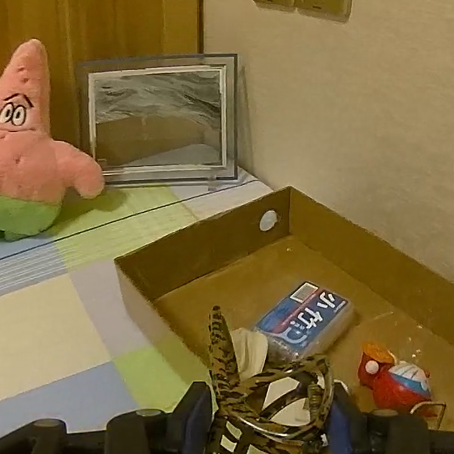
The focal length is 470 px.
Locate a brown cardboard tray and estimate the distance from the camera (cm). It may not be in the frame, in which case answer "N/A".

x=220, y=233, 46 cm

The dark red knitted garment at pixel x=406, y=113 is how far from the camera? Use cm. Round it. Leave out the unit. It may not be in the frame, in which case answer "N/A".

N/A

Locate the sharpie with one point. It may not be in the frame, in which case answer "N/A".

N/A

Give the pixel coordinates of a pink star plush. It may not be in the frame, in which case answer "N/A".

x=11, y=152

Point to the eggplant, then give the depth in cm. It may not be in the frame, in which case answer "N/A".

N/A

